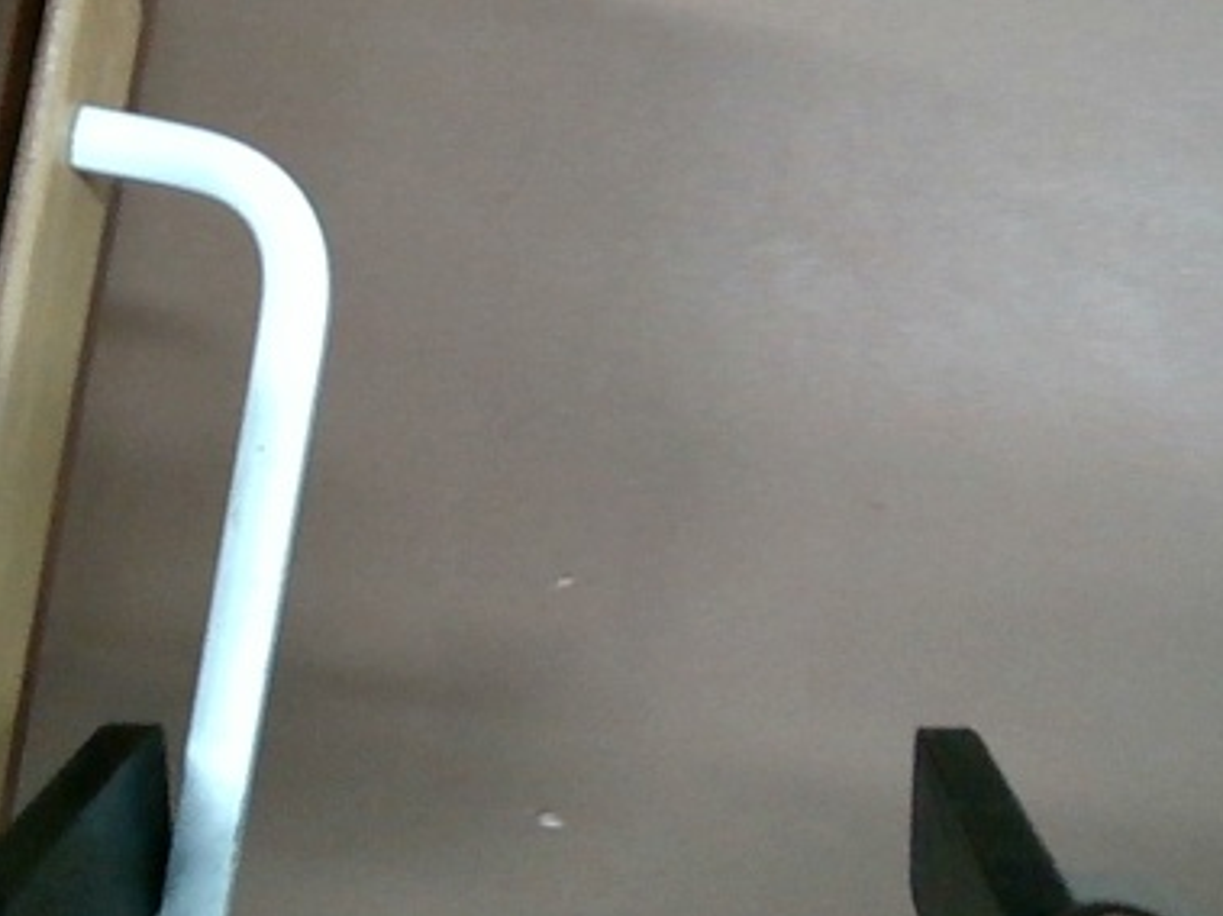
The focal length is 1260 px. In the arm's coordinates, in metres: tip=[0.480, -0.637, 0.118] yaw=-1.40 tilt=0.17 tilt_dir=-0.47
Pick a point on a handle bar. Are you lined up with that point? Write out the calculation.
Handle bar: pixel (259, 504)
Going straight down, the gripper lands at: (525, 614)
Error right in the image ≈ -0.030 m
Error up in the image ≈ 0.042 m
Image right, in the arm's axes = (cos(yaw), sin(yaw)) = (cos(-1.40), sin(-1.40)) = (0.170, -0.985)
Image up, in the arm's axes = (-sin(yaw), cos(yaw)) = (0.985, 0.170)
Move = error right × image right + error up × image up = -0.030 × (0.170, -0.985) + 0.042 × (0.985, 0.170) = (0.036, 0.037) m
Target = tip + move = (0.480, -0.637) + (0.036, 0.037) = (0.516, -0.600) m
Length of the move = √(0.036² + 0.037²) = 0.052 m
Lined up (within 0.02 m)? 0.052 ≥ 0.02, so no
